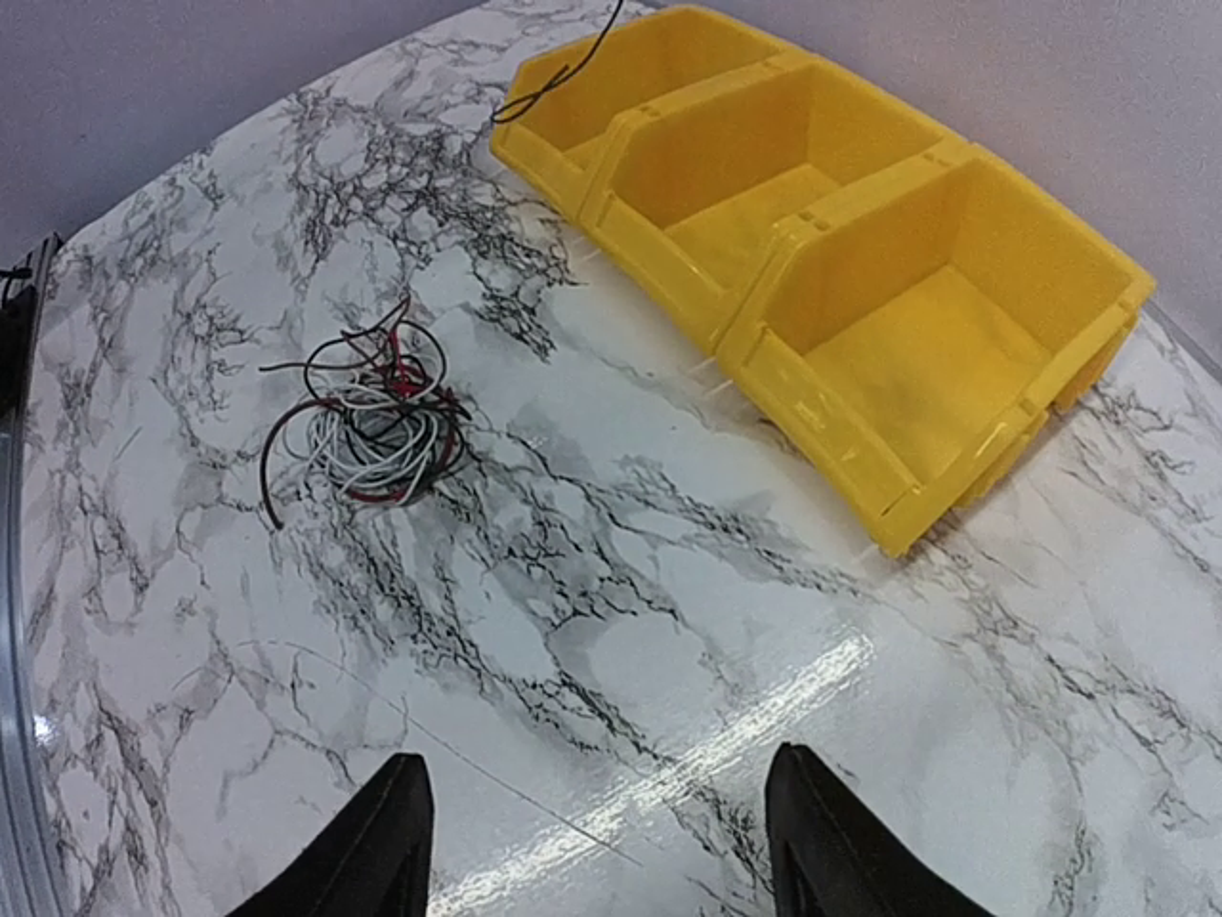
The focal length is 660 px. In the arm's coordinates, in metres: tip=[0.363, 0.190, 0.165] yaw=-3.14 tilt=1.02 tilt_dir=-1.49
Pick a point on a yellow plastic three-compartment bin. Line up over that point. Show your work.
Yellow plastic three-compartment bin: at (884, 285)
Where the gripper would land: (651, 808)
Gap right in the picture ≈ 0.133 m
Gap up in the picture ≈ 0.231 m
Picture right, in the arm's axes = (cos(yaw), sin(yaw)) = (cos(-3.14), sin(-3.14)) = (-1.000, -0.002)
Picture up, in the arm's axes = (-sin(yaw), cos(yaw)) = (0.002, -1.000)
Move = gap right · picture right + gap up · picture up = 0.133 · (-1.000, -0.002) + 0.231 · (0.002, -1.000) = (-0.133, -0.231) m
Goal = tip + move = (0.363, 0.190) + (-0.133, -0.231) = (0.230, -0.041) m
Distance to move = √((-0.133)² + (-0.231)²) = 0.267 m
Lined up to begin with (within 0.02 m)? 0.267 ≥ 0.02, so no
